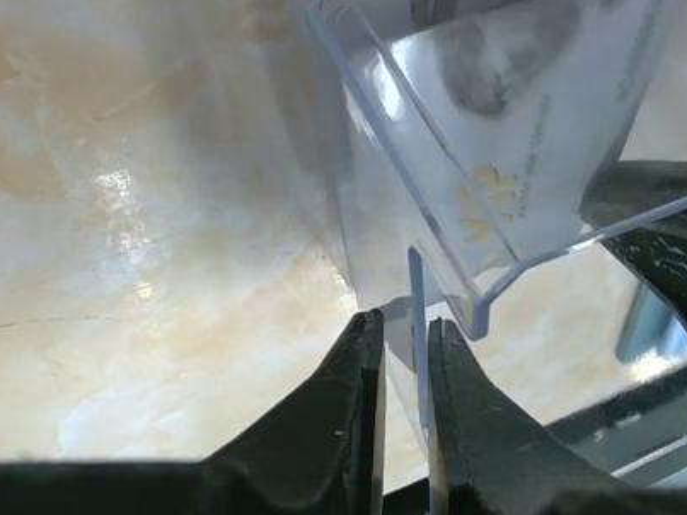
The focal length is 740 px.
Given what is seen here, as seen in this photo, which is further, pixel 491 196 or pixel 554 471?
pixel 491 196

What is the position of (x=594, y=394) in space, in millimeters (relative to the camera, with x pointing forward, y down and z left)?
(306, 58, -107)

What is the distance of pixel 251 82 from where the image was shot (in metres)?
0.12

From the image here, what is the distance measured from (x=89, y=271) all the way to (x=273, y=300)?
4.3 cm

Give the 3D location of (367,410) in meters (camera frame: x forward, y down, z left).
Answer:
(0.101, 0.021, -0.003)

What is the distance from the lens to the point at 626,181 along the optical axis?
6.01 inches

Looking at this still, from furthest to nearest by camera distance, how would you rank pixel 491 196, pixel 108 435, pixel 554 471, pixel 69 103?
pixel 108 435 > pixel 491 196 > pixel 69 103 > pixel 554 471

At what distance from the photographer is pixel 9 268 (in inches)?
5.21

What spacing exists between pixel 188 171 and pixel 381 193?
4.2cm

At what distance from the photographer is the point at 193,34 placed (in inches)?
4.41

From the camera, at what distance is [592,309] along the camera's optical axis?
242 millimetres

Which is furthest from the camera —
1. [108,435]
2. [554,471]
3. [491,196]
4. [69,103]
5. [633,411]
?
[633,411]

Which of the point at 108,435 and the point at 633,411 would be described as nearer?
the point at 108,435

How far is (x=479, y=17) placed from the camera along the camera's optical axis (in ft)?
0.42

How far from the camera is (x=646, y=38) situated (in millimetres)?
147

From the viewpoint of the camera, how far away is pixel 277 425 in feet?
0.30

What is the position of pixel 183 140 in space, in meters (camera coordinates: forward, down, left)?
(0.126, -0.020, 0.027)

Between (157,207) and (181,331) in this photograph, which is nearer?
(157,207)

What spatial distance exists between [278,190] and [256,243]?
0.01 metres

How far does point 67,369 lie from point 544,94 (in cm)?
11.3

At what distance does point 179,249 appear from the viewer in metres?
0.14

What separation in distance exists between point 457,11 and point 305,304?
7.8cm

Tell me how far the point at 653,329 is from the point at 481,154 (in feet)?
0.53
